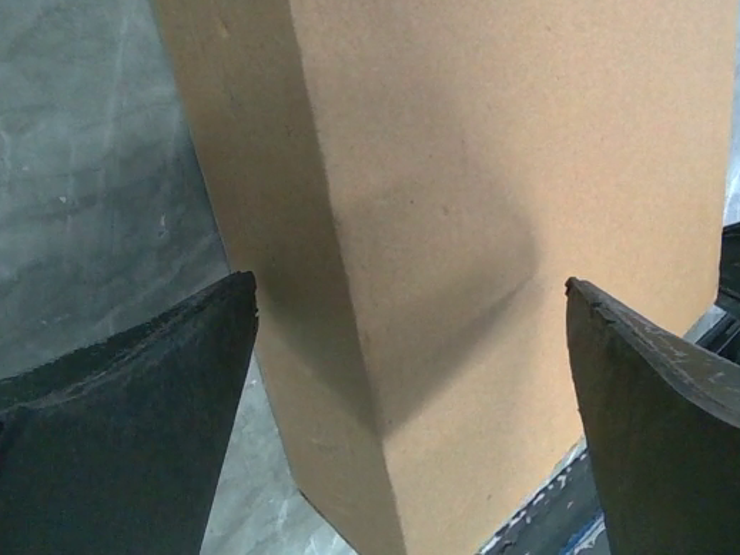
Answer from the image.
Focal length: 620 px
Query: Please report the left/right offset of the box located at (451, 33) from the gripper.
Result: 1 centimeter to the right.
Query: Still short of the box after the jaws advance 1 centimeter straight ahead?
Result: Yes.
